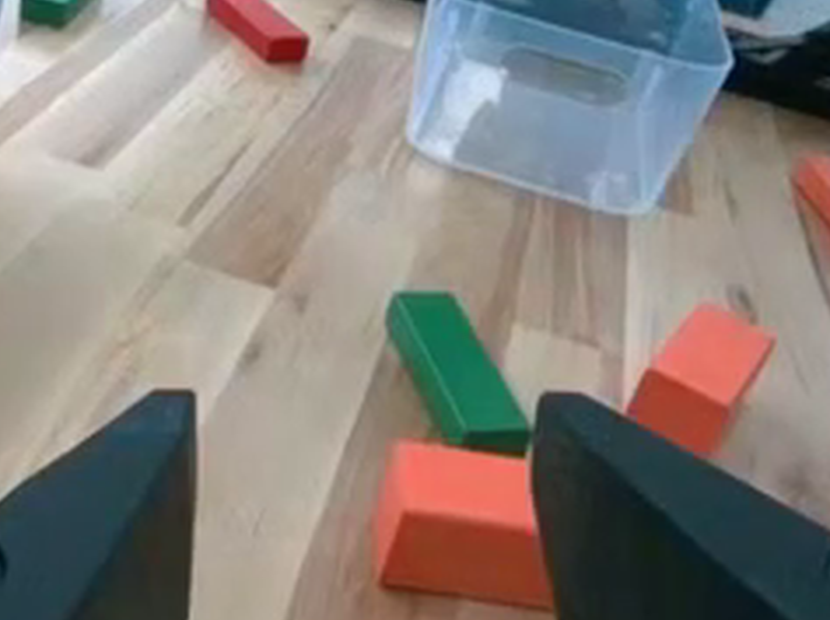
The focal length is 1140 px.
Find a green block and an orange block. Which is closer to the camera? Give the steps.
Green block: pixel (471, 404), depth ≈ 36.5 cm
Orange block: pixel (457, 520), depth ≈ 29.9 cm
Depths: 29.9 < 36.5
Answer: orange block
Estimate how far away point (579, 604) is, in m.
0.09
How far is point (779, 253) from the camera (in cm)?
53.3
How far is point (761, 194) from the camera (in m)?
0.59
